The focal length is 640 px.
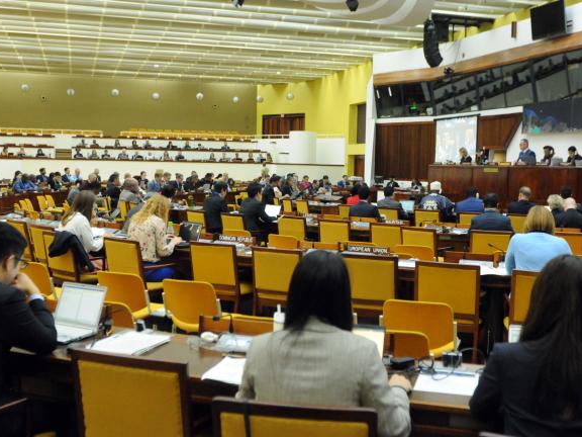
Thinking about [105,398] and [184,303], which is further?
[184,303]

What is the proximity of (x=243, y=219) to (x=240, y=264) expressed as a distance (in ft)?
10.2

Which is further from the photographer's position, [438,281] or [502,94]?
[502,94]

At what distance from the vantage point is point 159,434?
2410 millimetres

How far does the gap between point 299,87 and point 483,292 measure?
95.4 ft

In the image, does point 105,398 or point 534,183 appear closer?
point 105,398

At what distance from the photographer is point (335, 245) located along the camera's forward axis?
6776 millimetres

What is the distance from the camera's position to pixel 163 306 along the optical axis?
205 inches

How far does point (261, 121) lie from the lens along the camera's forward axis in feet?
121

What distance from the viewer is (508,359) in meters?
2.07

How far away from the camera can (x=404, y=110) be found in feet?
73.3

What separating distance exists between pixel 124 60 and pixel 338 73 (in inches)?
381

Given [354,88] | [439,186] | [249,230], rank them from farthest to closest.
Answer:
1. [354,88]
2. [439,186]
3. [249,230]

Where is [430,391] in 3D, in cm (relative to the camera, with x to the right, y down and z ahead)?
(55, 69, 253)

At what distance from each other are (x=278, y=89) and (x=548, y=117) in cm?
2132

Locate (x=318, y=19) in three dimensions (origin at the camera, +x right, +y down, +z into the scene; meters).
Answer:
(0.82, -5.87, 18.90)

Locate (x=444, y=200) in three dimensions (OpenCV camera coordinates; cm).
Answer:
(266, -31, 1107)

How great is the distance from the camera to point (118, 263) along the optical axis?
19.7 feet

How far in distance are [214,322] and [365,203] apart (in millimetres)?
6689

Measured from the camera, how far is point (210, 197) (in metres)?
10.0

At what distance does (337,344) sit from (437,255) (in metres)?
5.55

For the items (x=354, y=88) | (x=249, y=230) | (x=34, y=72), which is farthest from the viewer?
(x=34, y=72)

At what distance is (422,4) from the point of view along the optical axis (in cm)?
1158
